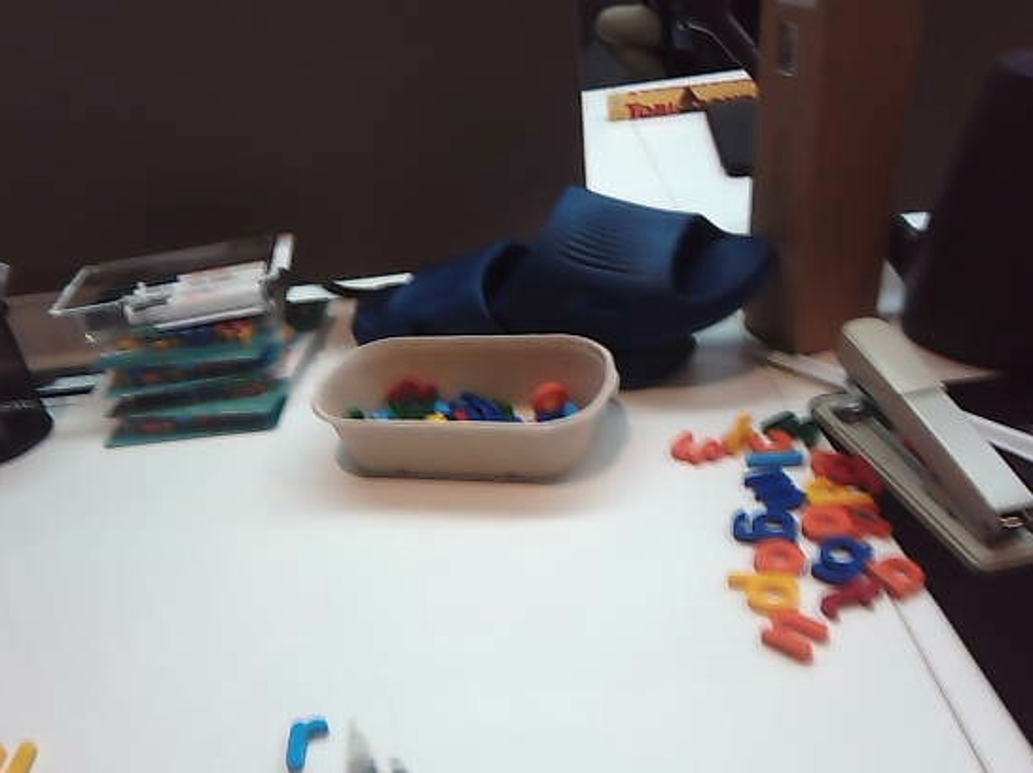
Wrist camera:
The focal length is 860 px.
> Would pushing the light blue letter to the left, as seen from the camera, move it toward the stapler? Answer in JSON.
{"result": "no"}
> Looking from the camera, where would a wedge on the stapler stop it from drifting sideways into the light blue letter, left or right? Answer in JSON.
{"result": "left"}
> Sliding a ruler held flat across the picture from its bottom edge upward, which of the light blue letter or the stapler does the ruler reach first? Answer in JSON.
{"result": "the light blue letter"}
